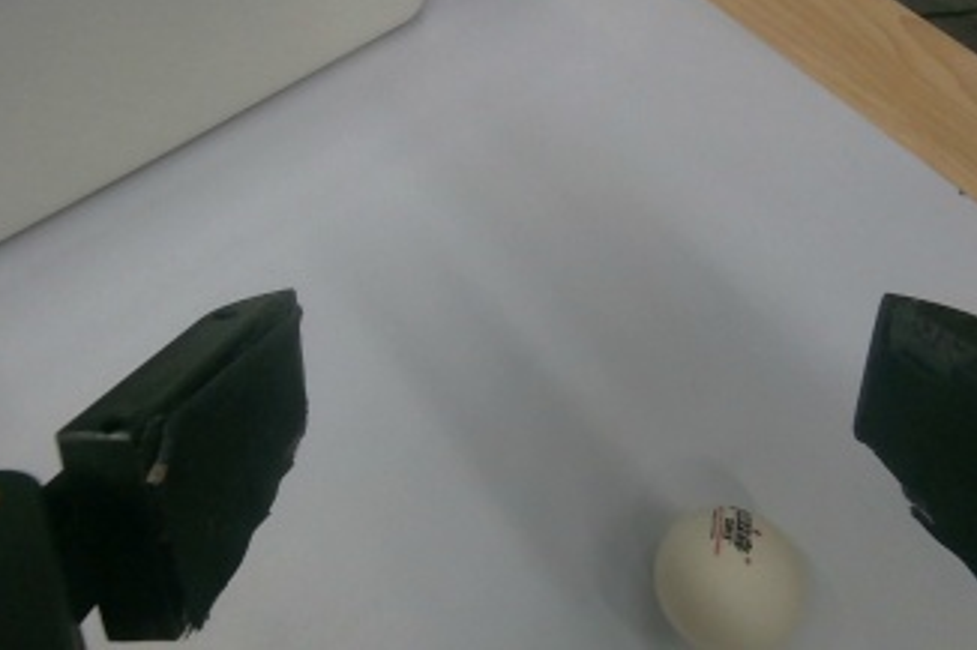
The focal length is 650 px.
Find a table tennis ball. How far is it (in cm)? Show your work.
Pixel: (729, 573)
Edges: (654, 578), (804, 578)
Size in the image = 804 - 654 = 150 px
Real size ≈ 4.0 cm
Distance = focal length × real size / size in the image = 650 × 4.0 / 150 = 17.3 cm
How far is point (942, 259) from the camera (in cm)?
25.5
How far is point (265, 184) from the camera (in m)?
0.267
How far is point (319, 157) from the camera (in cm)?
27.3
